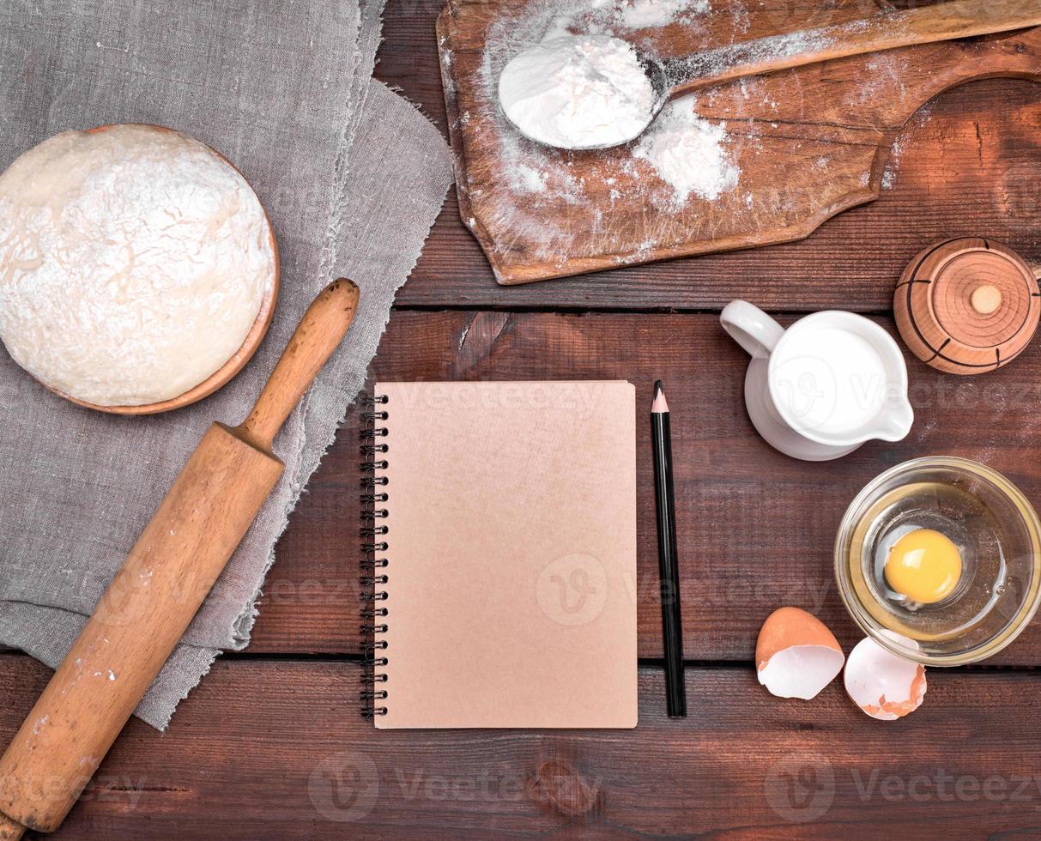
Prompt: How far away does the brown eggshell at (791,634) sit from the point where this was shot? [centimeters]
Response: 53.7 centimeters from the camera.

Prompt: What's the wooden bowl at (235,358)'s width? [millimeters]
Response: I'd estimate 137 millimeters.

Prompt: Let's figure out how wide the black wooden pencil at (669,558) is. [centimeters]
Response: Best guess: 0.8 centimeters.

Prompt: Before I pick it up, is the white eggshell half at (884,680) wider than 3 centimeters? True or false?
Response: True.

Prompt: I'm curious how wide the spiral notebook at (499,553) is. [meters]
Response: It's about 0.140 meters across.

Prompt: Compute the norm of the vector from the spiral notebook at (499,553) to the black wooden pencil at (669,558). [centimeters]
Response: My estimate is 8.8 centimeters.

